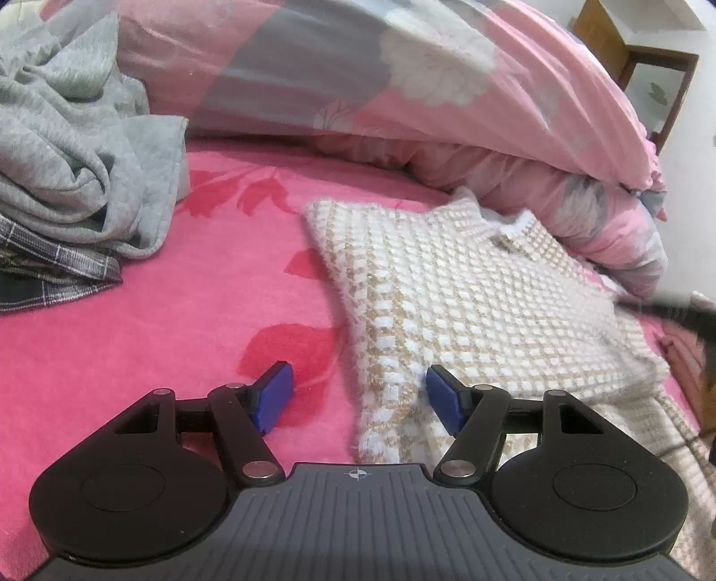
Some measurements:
Q1. 40 centimetres: is the puffy pink-and-grey floral quilt @ 403,89 farther than that from the camera?
1. No
2. Yes
A1. 1.

Q2. Tell me which of the pink bedspread @ 156,334 and the point at 141,131 sits nearer to the lens.
1. the pink bedspread @ 156,334
2. the point at 141,131
A2. 1.

Q3. What's the distance from my viewpoint to the point at 123,282?
1. 23 centimetres
2. 10 centimetres
3. 6 centimetres
4. 15 centimetres
A3. 4.

Q4. Please tell me the depth of the cream-and-tan checked knit sweater @ 469,313 as seen from the camera.
1. 20 centimetres
2. 78 centimetres
3. 154 centimetres
4. 40 centimetres
A4. 1.

Q5. How far apart, point to point, are the puffy pink-and-grey floral quilt @ 403,89 and the cream-and-tan checked knit sweater @ 469,313?
1. 23 centimetres
2. 16 centimetres
3. 35 centimetres
4. 11 centimetres
A5. 1.

Q6. Say which is nearer to the lens: the point at 289,48 or the point at 465,229.
1. the point at 465,229
2. the point at 289,48
A6. 2.

Q7. Could you check if the point at 186,290 is closer to the camera than 8.1 centimetres?
1. Yes
2. No
A7. 2.

